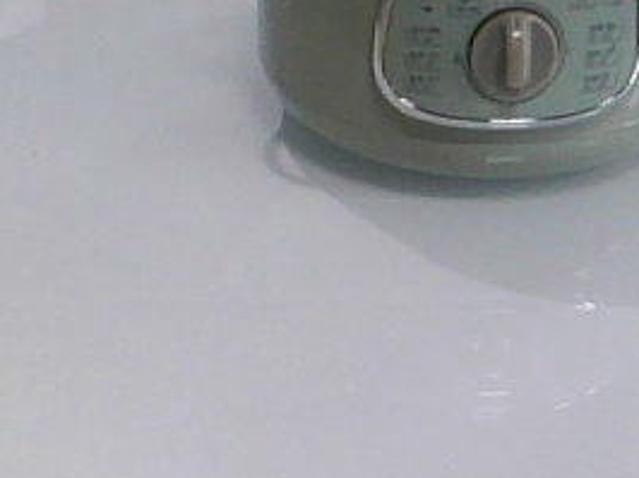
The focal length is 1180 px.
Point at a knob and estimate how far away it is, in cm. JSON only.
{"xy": [517, 46], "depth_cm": 51.9}
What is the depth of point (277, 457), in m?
0.444
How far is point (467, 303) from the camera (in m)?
0.521
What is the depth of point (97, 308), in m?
0.526
